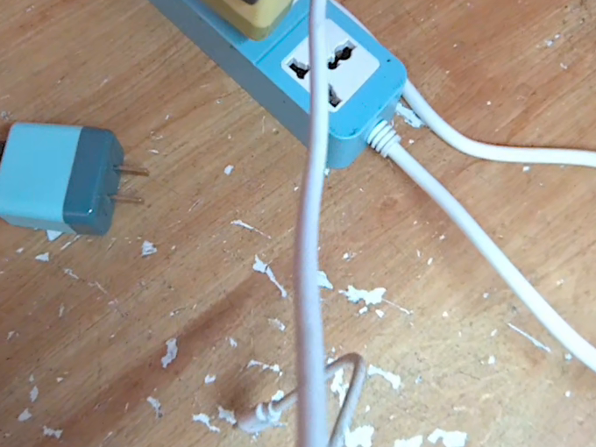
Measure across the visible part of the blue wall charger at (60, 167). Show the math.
Actual span ≈ 4.3 cm
Opposite edges: (48, 230), (69, 126)
Span in the image = √((69 - 48)² + (230 - 126)²) = 106 px
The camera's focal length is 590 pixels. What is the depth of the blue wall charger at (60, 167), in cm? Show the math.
Depth = focal length · actual span / span in the image = 590 · 4.3 / 106 = 23.9 cm
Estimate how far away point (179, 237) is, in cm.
27.1
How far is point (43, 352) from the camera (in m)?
0.251
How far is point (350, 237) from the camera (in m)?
0.275
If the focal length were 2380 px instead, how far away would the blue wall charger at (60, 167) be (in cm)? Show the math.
Depth = focal length · actual span / span in the image = 2380 · 4.3 / 106 = 96.5 cm
